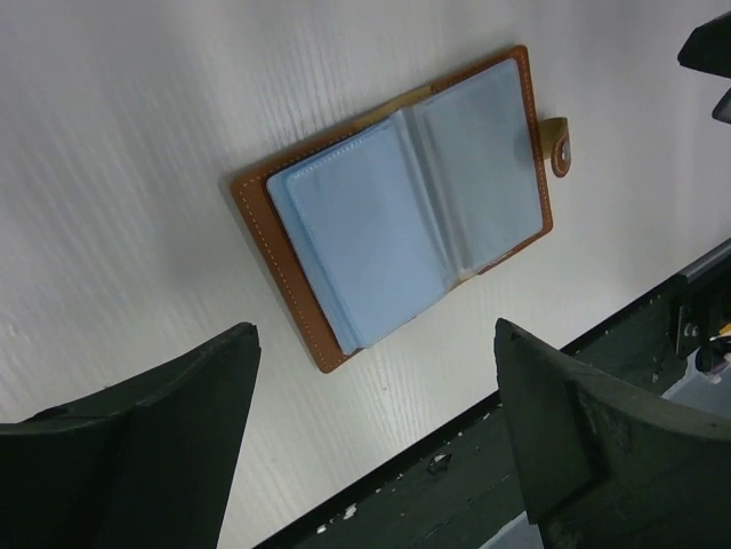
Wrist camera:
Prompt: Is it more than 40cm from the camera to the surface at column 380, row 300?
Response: No.

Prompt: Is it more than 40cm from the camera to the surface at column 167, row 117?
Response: No.

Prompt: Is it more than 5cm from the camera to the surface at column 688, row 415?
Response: Yes.

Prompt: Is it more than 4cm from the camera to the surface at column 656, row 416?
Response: Yes.

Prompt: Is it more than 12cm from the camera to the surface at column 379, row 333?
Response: Yes.

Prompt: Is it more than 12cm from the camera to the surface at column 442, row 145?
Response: Yes.

